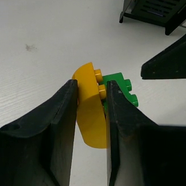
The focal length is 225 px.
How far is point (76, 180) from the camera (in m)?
0.34
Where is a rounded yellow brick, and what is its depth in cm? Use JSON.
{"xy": [89, 113], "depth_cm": 14.3}
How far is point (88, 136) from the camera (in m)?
0.16
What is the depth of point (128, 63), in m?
0.42
